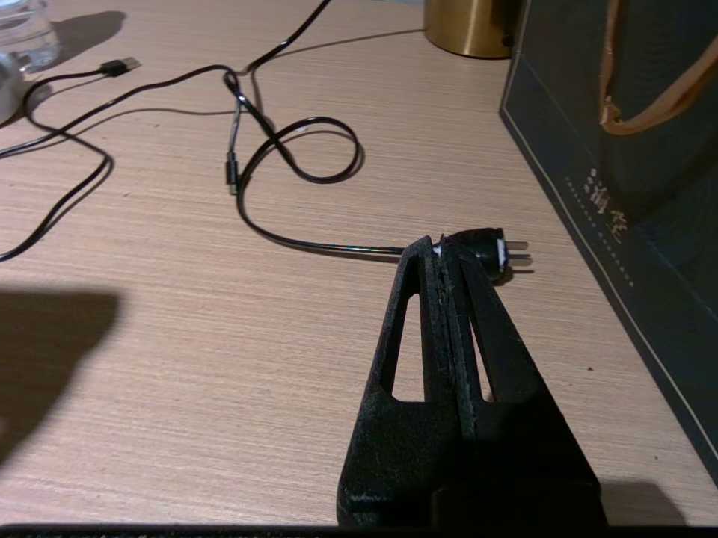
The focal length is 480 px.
Quick check: how far is pixel (17, 102) from pixel (289, 405), in metres? Leave out the unit. 0.381
Pixel (425, 109) vs pixel (334, 261), which is nearer the lens? pixel (334, 261)
depth from camera for pixel (289, 405)
[metres] Leave out the unit. 0.246
